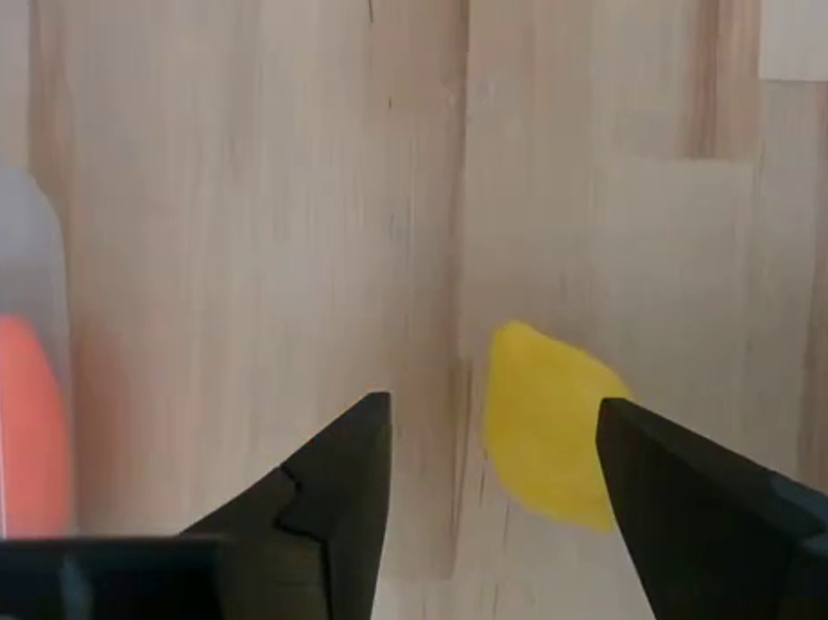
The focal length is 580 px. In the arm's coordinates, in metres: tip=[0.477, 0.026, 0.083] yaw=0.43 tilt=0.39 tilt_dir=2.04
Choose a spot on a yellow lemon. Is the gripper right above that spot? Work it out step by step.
Yellow lemon: pixel (538, 414)
Going straight down, the gripper lands at: (470, 389)
Error right in the picture ≈ 0.019 m
Error up in the picture ≈ -0.005 m
Picture right, in the arm's axes = (cos(yaw), sin(yaw)) = (cos(0.43), sin(0.43)) = (0.909, 0.417)
Picture up, in the arm's axes = (-sin(yaw), cos(yaw)) = (-0.417, 0.909)
Move = error right × picture right + error up × picture up = 0.019 × (0.909, 0.417) + (-0.005) × (-0.417, 0.909) = (0.019, 0.003) m
New position = tip + move = (0.477, 0.026) + (0.019, 0.003) = (0.496, 0.029) m
Length of the move = √(0.019² + 0.003²) = 0.019 m
Lined up (within 0.02 m)? 0.019 < 0.02, so yes
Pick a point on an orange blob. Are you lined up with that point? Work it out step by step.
Orange blob: pixel (33, 421)
Going straight down, the gripper lands at: (470, 389)
Error right in the picture ≈ -0.126 m
Error up in the picture ≈ -0.008 m
Picture right, in the arm's axes = (cos(yaw), sin(yaw)) = (cos(0.43), sin(0.43)) = (0.909, 0.417)
Picture up, in the arm's axes = (-sin(yaw), cos(yaw)) = (-0.417, 0.909)
Move = error right × picture right + error up × picture up = -0.126 × (0.909, 0.417) + (-0.008) × (-0.417, 0.909) = (-0.111, -0.060) m
New position = tip + move = (0.477, 0.026) + (-0.111, -0.060) = (0.366, -0.034) m
Length of the move = √((-0.111)² + (-0.060)²) = 0.126 m
Lined up (within 0.02 m)? 0.126 ≥ 0.02, so no
